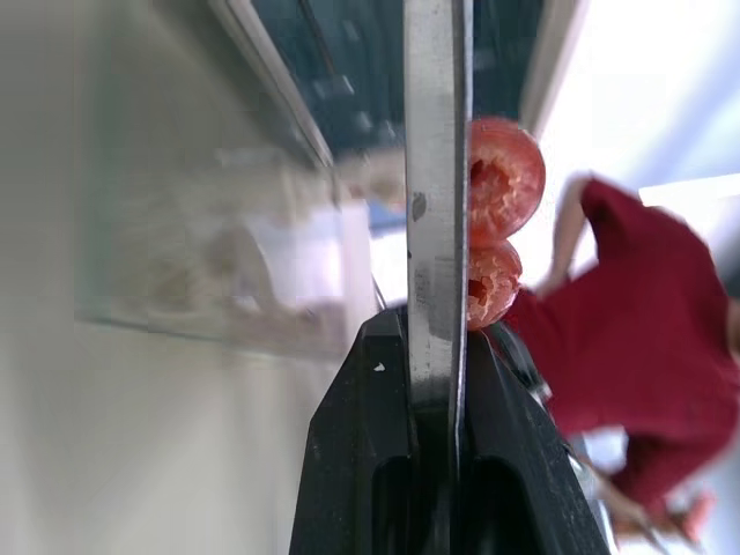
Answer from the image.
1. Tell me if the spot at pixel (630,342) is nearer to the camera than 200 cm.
Yes
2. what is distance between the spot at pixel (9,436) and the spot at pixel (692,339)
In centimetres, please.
105.6 cm
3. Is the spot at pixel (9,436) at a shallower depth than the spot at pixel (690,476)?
Yes
